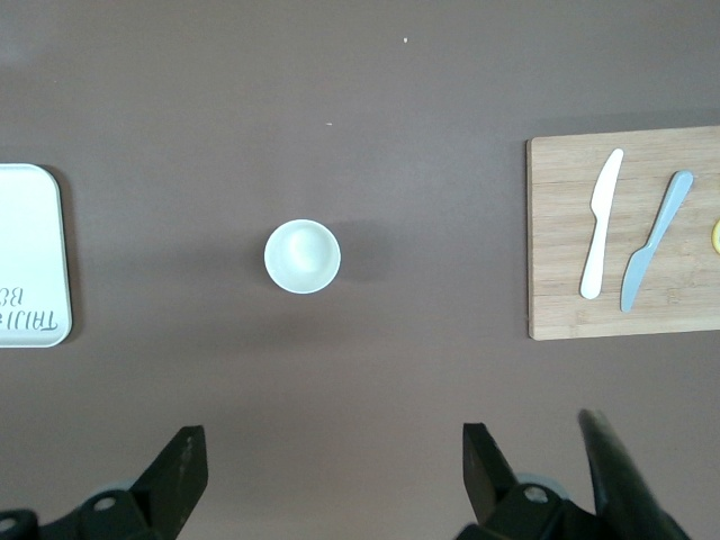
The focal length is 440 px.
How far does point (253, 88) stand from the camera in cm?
49.9

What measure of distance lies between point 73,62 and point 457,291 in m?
0.521

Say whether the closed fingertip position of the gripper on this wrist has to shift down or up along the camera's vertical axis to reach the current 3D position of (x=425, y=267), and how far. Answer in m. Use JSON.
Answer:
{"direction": "up", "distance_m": 0.065}

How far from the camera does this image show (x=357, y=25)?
1.609 ft

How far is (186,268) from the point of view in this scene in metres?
0.527

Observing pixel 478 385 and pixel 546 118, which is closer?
pixel 546 118

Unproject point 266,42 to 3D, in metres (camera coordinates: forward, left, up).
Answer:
(0.493, 0.110, 0.262)

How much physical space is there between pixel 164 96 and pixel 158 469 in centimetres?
49.2

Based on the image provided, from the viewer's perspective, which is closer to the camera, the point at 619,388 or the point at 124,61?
the point at 124,61

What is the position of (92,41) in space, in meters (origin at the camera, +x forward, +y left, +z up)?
(0.494, 0.309, 0.264)

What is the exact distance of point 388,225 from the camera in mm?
519

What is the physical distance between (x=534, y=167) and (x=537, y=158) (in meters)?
0.010

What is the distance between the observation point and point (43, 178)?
50.8 centimetres

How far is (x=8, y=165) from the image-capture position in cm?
50.3

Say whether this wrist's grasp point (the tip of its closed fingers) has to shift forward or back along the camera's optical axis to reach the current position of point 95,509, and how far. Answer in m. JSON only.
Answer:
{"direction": "back", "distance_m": 0.063}

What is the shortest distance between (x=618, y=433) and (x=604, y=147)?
35.6 centimetres

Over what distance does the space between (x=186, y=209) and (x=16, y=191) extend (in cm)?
20.2

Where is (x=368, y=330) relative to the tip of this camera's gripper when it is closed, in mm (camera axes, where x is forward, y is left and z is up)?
(371, -18, -12)

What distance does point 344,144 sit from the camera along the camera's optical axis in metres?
0.507

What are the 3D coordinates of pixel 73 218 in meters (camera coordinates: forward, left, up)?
(0.519, 0.348, 0.064)

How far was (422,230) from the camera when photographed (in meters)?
0.519

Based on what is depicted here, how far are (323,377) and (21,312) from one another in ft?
1.249

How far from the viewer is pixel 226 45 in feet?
1.620

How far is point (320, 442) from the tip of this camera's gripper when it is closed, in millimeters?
423

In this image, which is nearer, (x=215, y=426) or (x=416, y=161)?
(x=416, y=161)
